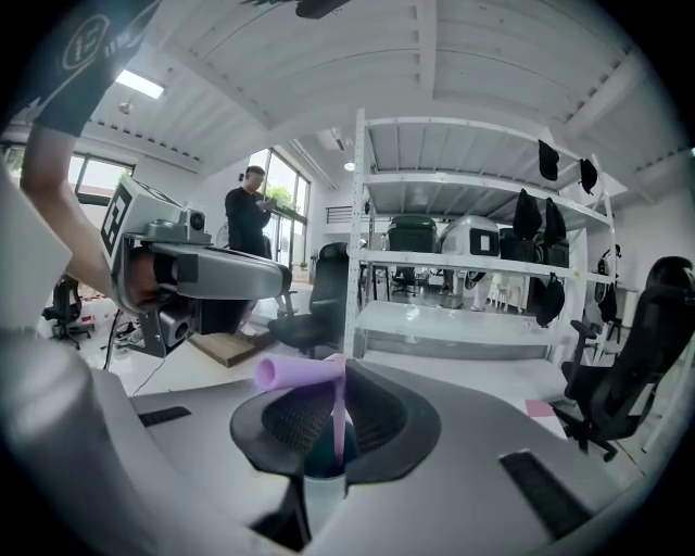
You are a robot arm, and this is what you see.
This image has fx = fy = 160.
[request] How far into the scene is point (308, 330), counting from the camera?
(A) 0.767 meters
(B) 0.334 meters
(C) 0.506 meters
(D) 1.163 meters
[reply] D
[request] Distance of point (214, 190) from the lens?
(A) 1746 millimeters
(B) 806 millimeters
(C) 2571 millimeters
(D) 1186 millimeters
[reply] C
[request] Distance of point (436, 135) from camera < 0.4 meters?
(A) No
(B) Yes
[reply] A
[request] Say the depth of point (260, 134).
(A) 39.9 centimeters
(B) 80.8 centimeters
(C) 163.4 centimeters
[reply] C
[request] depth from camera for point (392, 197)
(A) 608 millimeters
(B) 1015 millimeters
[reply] B
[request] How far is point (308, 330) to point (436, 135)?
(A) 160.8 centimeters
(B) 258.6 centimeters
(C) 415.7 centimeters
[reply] A
